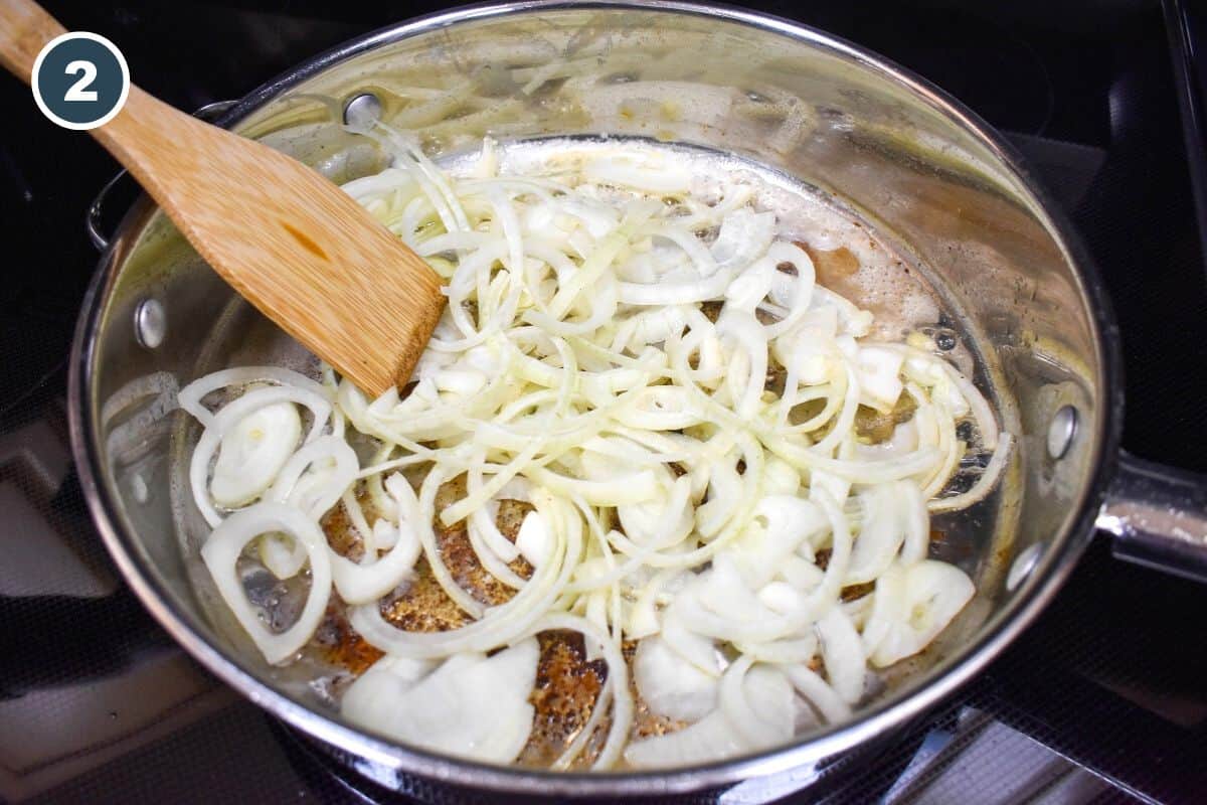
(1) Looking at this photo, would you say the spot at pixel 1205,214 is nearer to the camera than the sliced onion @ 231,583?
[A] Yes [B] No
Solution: [B] No
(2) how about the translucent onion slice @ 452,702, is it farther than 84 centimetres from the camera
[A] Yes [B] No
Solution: [B] No
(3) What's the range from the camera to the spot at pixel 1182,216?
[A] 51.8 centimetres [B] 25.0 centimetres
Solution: [A] 51.8 centimetres
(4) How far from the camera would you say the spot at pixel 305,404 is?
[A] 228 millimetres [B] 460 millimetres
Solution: [B] 460 millimetres
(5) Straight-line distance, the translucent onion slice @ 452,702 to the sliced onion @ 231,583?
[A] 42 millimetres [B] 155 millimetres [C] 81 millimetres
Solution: [C] 81 millimetres
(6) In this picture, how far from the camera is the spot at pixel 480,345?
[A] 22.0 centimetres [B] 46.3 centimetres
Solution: [B] 46.3 centimetres
